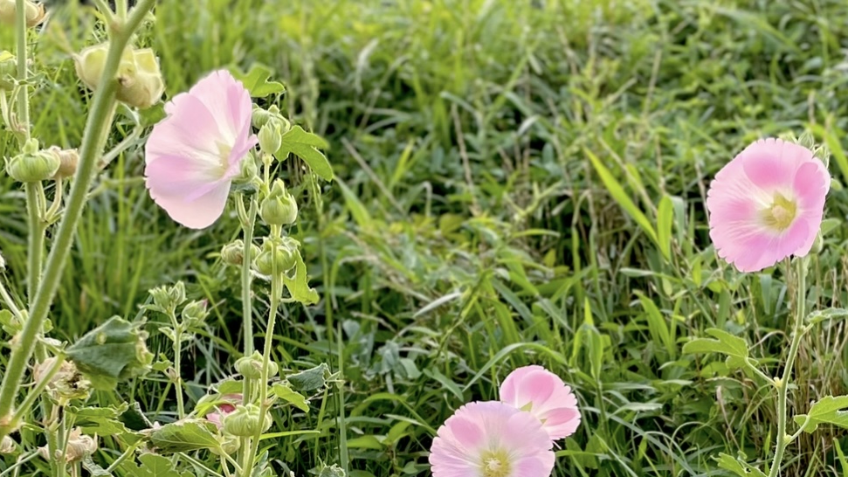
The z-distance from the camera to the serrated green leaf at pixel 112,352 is 0.90 metres.
